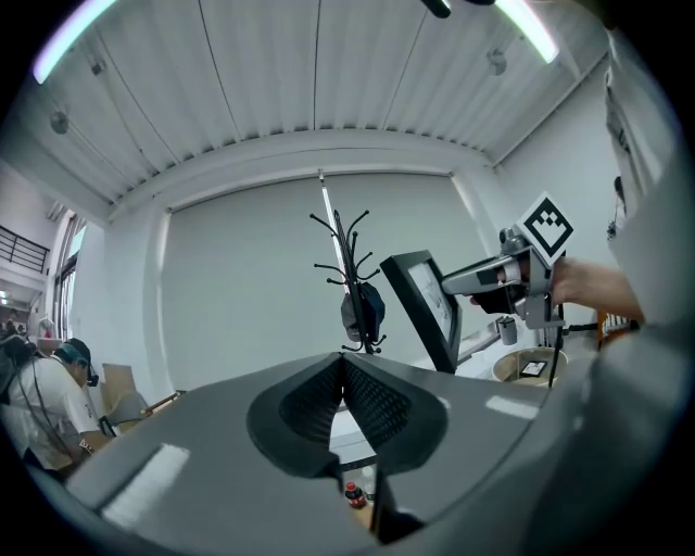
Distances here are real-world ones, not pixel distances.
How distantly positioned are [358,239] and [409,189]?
0.950m

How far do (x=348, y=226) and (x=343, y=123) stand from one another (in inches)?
43.39

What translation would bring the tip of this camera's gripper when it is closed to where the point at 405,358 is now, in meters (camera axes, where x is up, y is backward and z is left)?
(-0.631, -1.112, -0.486)

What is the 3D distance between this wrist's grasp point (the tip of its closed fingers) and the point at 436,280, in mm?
177

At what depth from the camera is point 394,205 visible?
1.584m

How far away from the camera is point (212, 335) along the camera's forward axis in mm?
1072

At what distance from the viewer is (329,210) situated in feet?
4.779

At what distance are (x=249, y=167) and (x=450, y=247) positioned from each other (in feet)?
7.195

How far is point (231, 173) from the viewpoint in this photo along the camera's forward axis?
124.3 centimetres

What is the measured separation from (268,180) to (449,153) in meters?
2.176

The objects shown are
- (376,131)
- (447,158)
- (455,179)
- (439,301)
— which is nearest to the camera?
(439,301)

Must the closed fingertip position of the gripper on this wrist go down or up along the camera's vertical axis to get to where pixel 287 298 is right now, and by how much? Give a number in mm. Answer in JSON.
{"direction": "down", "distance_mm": 118}

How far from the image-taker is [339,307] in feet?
4.128

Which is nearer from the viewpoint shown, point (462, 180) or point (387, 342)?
point (387, 342)

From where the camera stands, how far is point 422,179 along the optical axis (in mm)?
1768

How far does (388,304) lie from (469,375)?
3.349ft

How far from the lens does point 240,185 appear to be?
53.16 inches

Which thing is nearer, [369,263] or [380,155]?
[369,263]

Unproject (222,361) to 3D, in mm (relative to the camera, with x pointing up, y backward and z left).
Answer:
(-680, -1037, 984)

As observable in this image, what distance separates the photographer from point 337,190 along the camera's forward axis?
5.011ft

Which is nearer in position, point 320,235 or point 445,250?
point 320,235

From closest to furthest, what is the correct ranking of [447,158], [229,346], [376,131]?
[229,346] < [376,131] < [447,158]

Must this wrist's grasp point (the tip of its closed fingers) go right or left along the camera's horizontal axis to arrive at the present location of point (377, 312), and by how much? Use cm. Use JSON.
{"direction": "right", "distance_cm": 13.3}

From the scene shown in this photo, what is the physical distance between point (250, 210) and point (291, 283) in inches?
32.89

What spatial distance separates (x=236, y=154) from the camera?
1.174 metres

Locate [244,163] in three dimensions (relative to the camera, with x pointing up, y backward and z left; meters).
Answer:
(1.082, -1.241, 0.965)

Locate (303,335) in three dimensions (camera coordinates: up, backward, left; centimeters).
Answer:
(-44.6, -117.5, 31.7)
